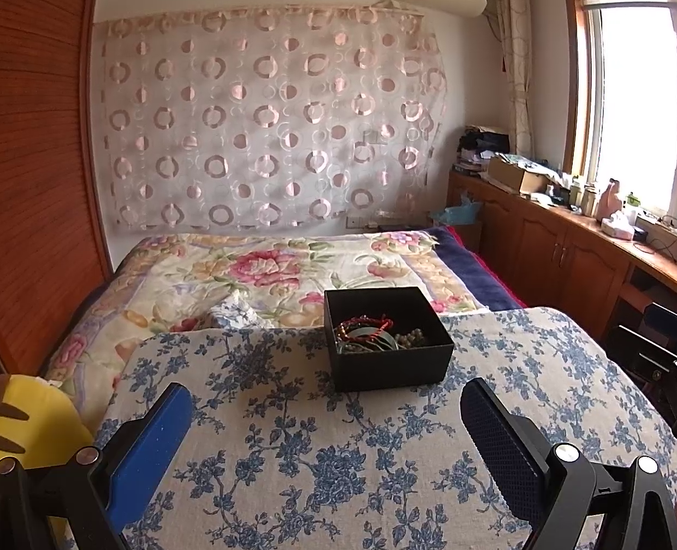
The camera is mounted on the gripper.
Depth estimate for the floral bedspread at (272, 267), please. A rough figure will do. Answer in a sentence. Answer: The depth of the floral bedspread at (272, 267) is 126 cm.
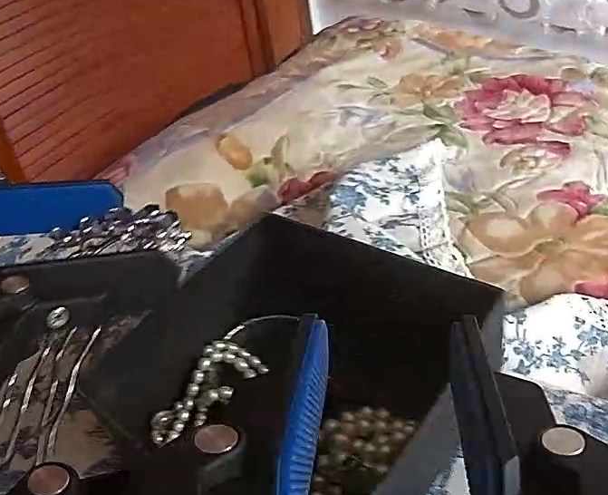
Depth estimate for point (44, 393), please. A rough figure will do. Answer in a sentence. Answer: The depth of point (44, 393) is 29 cm.
